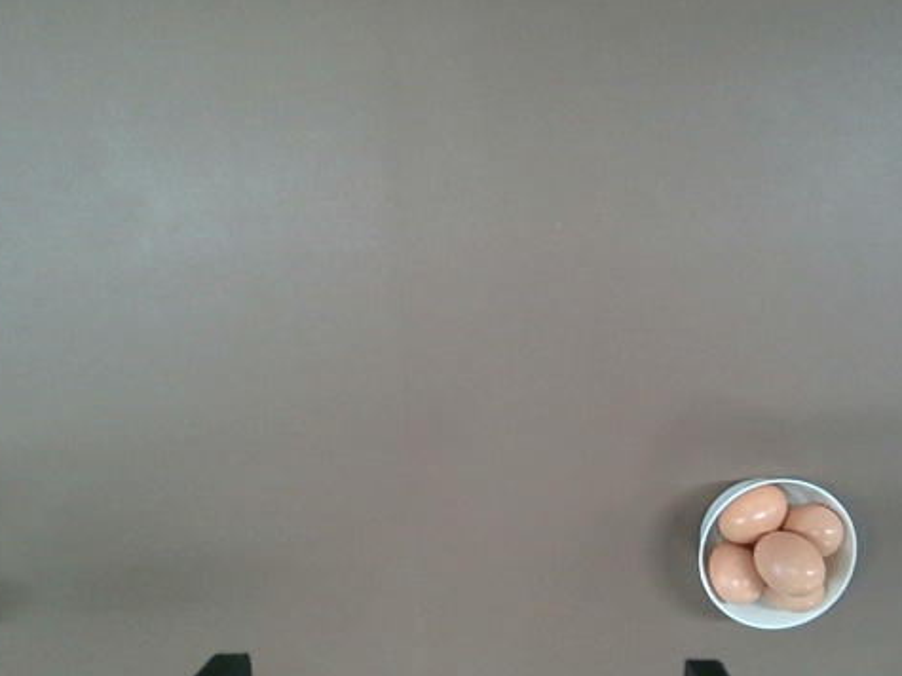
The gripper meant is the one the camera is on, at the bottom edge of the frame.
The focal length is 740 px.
the white bowl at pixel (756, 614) left-right offset from the fingertips = Right: 191 mm
distance, fingertips to the egg at pixel (756, 513) = 421 mm
sensor-to-white bowl distance = 553 mm
